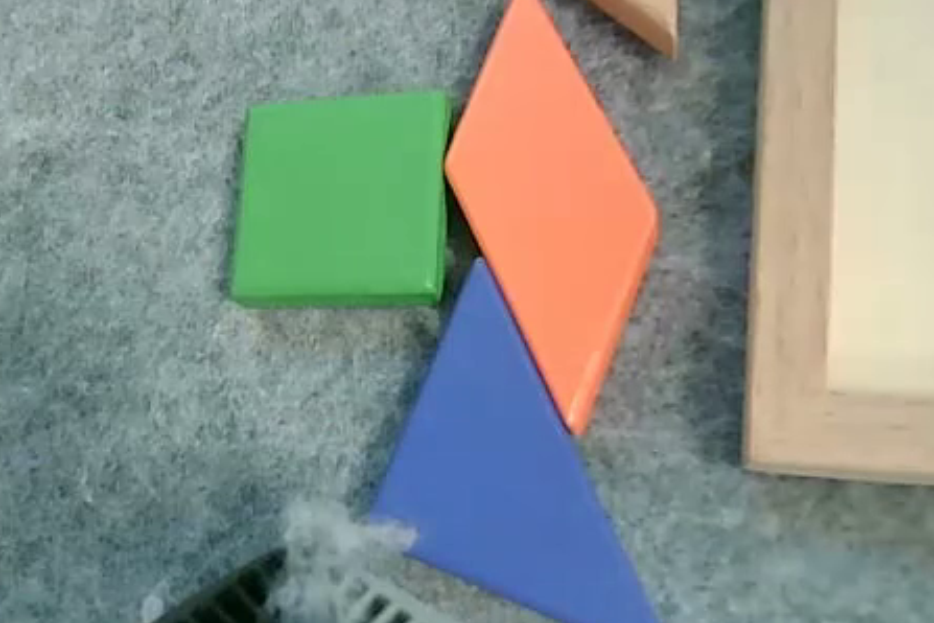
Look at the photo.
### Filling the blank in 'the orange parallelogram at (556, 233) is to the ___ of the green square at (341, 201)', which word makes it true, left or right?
right

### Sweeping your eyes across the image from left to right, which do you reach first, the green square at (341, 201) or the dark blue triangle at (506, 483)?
the green square

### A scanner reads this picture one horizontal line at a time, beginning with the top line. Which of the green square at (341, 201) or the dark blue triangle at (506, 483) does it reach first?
the green square

